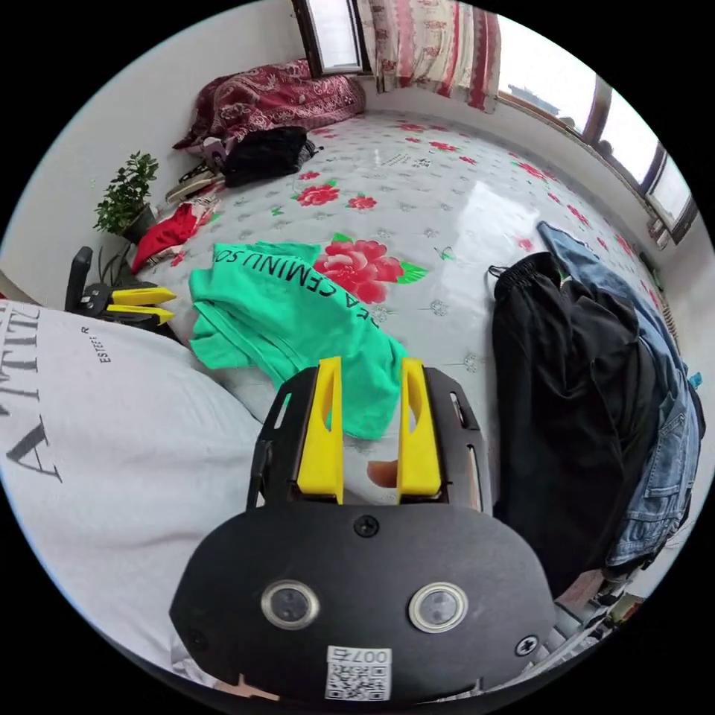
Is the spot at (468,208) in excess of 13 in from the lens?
yes

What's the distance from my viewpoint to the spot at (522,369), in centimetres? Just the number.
31.6

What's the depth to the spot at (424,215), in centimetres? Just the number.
51.0

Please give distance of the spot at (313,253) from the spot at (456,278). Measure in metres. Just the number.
0.352

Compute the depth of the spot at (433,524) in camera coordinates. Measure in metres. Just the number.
0.044

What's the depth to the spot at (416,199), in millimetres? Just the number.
537

